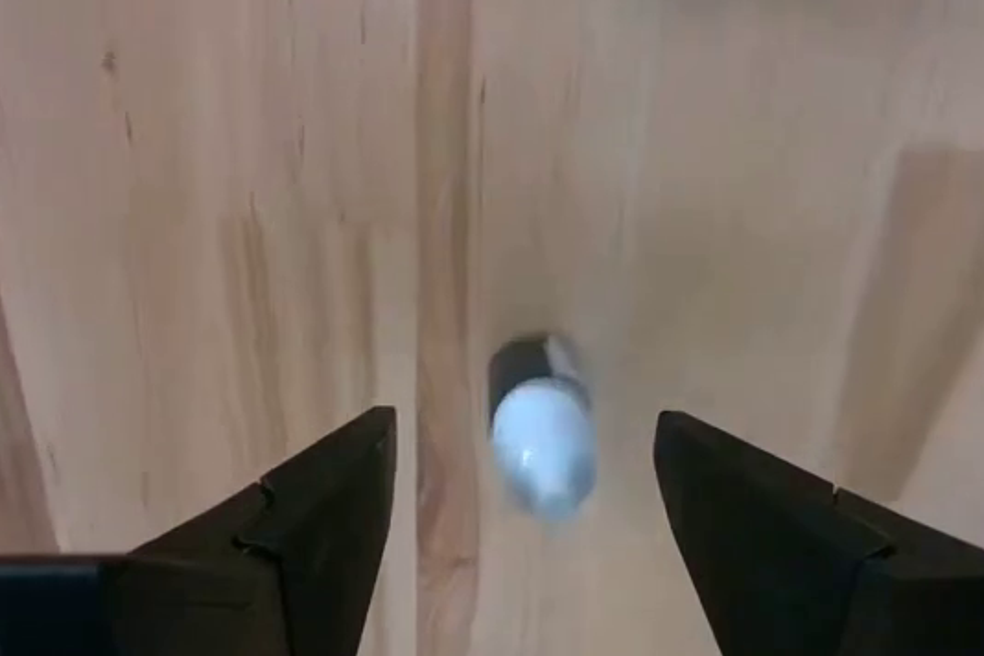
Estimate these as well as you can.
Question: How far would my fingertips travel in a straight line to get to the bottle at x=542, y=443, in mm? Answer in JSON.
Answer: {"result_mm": 8}

